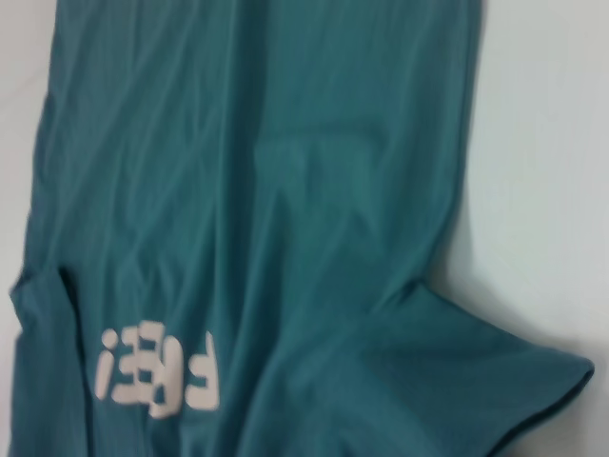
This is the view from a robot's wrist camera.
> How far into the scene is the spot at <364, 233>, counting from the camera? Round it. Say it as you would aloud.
twenty-nine centimetres
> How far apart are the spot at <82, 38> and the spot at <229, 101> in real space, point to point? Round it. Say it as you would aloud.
twenty-eight centimetres
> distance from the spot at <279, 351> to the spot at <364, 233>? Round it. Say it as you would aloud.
eight centimetres
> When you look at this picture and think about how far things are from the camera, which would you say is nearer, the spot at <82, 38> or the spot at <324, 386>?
the spot at <324, 386>
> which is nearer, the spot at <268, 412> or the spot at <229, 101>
the spot at <268, 412>
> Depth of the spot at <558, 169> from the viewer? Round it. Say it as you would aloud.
twenty-four centimetres
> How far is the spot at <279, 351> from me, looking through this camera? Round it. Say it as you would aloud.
thirty-one centimetres
